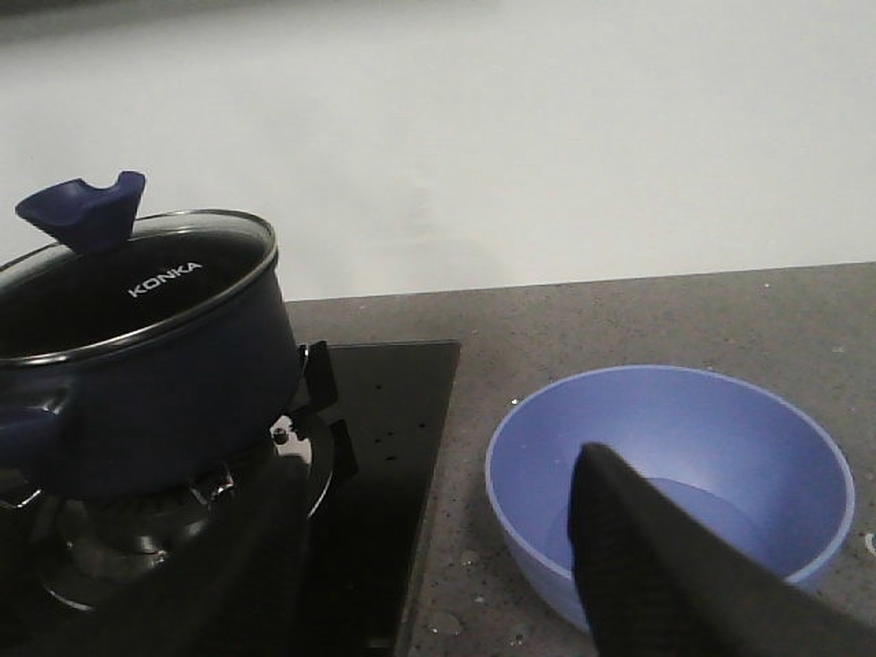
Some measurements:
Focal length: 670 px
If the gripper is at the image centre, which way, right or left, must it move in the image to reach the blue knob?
Left

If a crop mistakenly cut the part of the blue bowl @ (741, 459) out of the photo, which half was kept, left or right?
Left

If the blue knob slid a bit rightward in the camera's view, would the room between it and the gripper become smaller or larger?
Smaller

